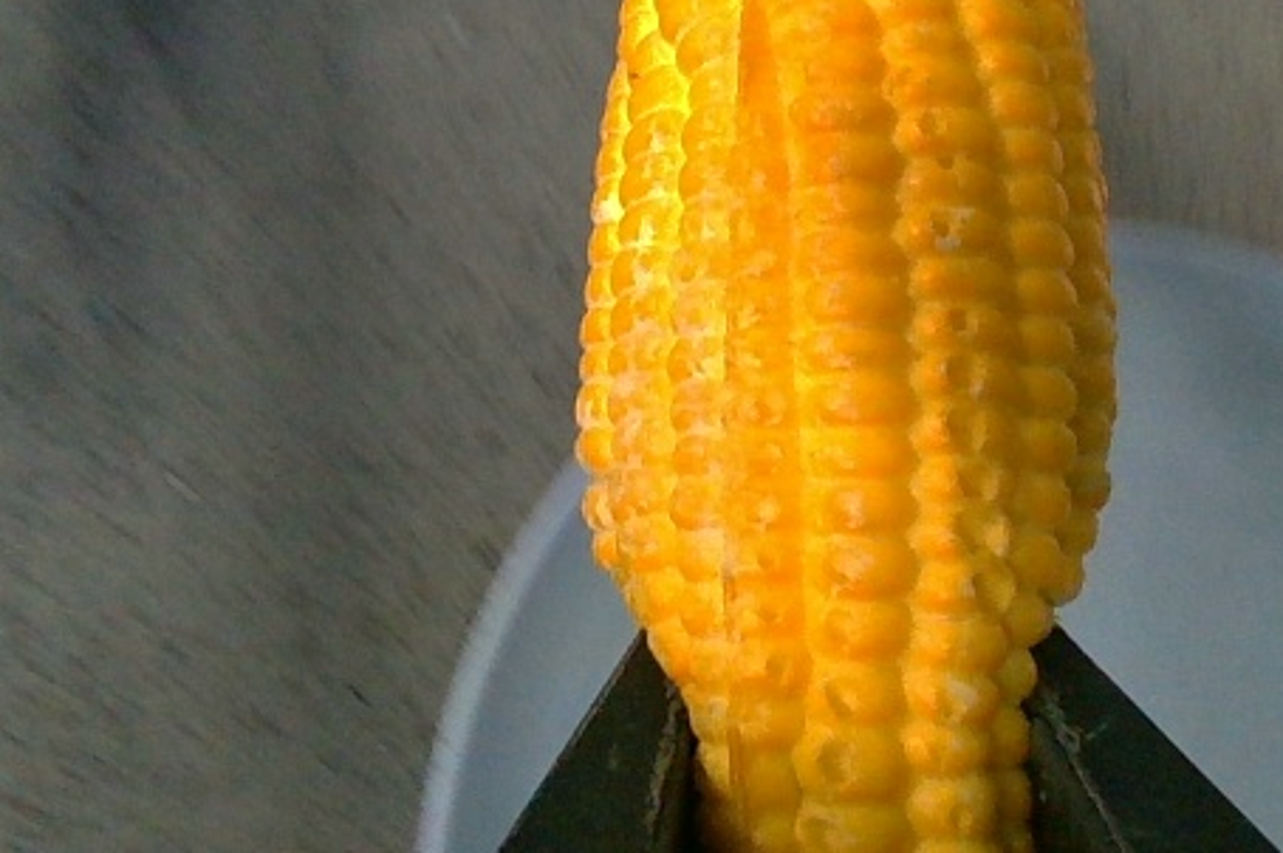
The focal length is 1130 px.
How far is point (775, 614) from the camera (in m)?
0.076
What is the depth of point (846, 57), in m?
0.086
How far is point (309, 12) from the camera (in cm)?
28.6
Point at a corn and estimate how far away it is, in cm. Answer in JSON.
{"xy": [846, 371], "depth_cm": 7.9}
